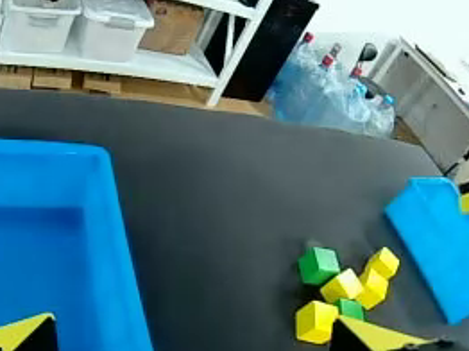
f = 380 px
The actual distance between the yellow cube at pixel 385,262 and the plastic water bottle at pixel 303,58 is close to 1710 mm.
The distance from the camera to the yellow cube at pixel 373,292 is 374 mm.
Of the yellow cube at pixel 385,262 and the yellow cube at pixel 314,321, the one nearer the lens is the yellow cube at pixel 314,321.
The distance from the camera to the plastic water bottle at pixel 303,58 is 1894 mm.
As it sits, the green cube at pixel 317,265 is 28 mm tall.
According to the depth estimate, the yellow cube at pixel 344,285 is 359 mm from the camera.
